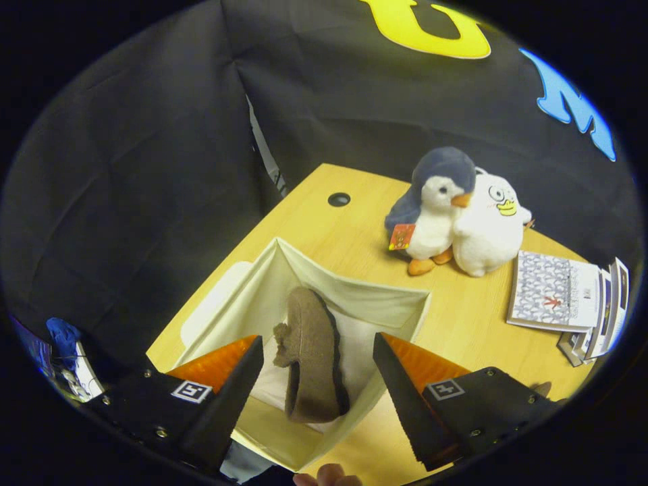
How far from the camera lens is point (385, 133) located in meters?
0.527

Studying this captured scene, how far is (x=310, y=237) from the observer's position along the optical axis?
0.481 meters

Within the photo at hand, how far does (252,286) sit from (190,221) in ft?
2.052

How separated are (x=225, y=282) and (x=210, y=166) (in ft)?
1.633

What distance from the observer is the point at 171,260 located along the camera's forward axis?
2.232ft

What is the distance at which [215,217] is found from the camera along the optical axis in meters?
0.773

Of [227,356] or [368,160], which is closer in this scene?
[227,356]

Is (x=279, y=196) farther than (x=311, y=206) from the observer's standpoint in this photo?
Yes

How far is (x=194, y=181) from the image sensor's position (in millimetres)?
642

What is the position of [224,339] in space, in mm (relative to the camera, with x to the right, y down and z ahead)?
(-113, 124, 211)

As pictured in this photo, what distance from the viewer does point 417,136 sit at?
0.485m

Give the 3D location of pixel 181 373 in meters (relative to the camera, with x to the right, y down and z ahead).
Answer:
(-0.072, 0.075, 0.076)

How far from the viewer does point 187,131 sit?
1.732 ft

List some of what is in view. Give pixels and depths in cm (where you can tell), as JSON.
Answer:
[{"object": "white duck", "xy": [488, 227], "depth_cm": 26.8}, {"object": "table", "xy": [354, 229], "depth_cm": 47.3}, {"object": "penguin", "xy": [435, 208], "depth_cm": 28.6}, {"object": "brown slipper", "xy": [313, 354]}, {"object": "open cream fabric storage box", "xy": [354, 300]}, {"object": "white lid", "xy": [211, 300], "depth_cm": 42.8}]

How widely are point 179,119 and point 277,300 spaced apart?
698 millimetres

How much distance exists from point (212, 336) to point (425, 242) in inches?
12.93

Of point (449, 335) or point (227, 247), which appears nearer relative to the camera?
point (449, 335)

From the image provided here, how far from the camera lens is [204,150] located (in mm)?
615
